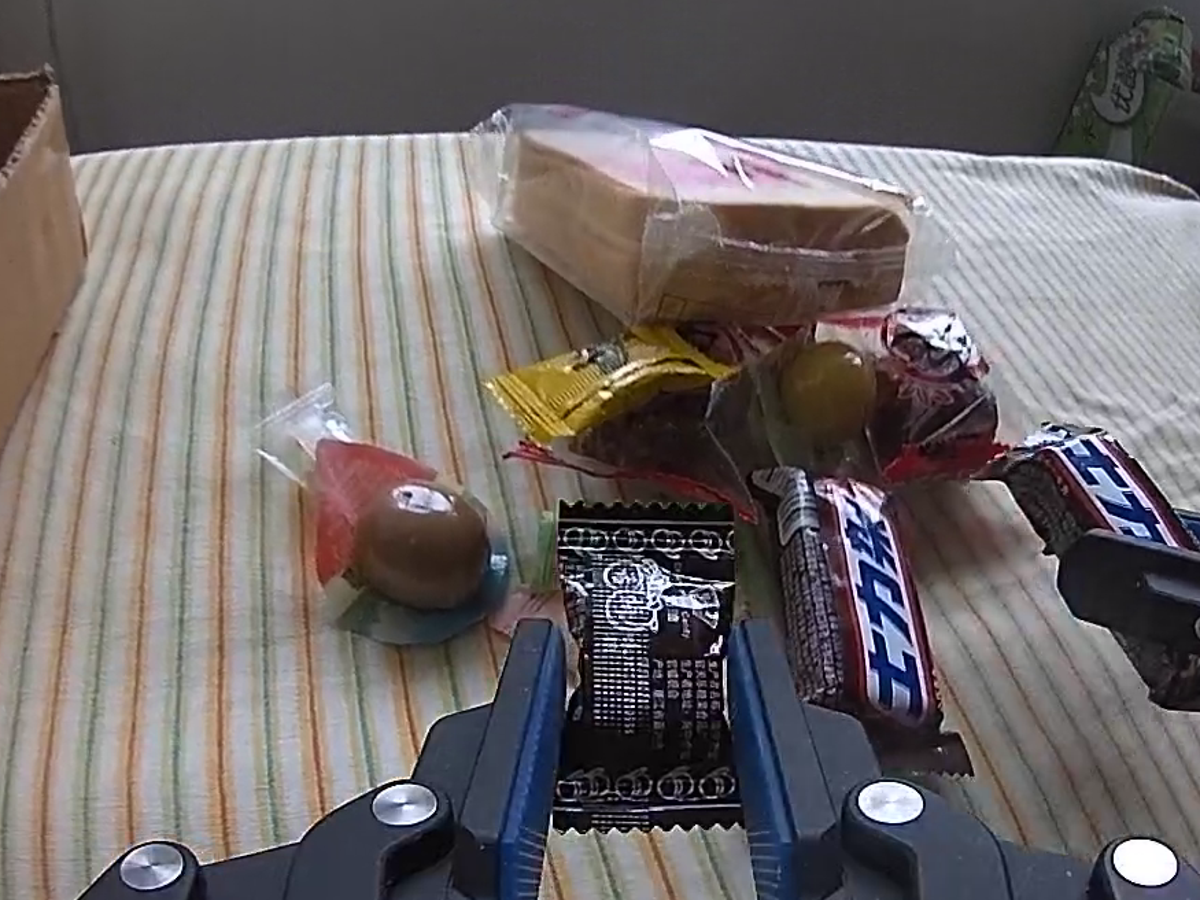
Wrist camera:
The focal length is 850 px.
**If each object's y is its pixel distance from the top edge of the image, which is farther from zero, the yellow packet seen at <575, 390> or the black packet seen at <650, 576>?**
The black packet

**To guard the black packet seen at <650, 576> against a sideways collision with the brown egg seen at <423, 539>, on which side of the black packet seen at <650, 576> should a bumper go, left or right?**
Left

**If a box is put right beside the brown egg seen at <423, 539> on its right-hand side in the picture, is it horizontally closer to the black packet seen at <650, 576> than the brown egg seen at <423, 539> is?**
Yes

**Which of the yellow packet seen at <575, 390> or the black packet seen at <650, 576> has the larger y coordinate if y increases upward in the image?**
The yellow packet

